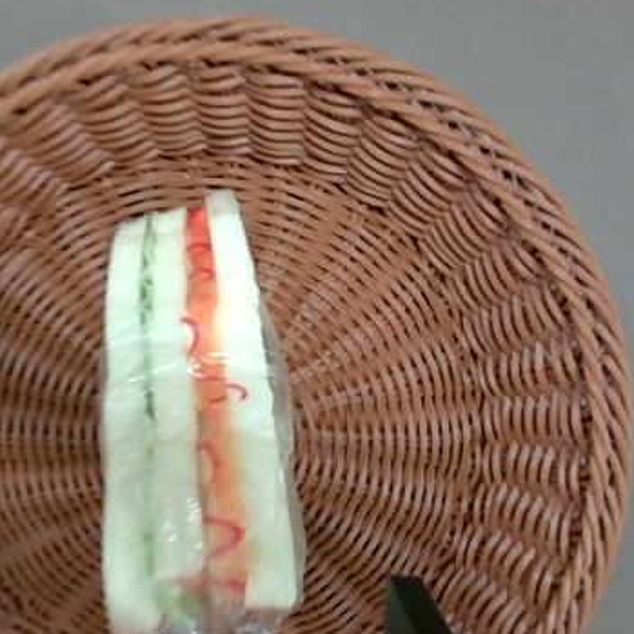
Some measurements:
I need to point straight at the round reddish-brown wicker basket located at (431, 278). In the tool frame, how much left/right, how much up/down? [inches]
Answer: Move the gripper 3.5 in to the right and 2.6 in up.
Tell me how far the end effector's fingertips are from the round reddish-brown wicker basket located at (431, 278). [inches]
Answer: Looks like 6.6 in.
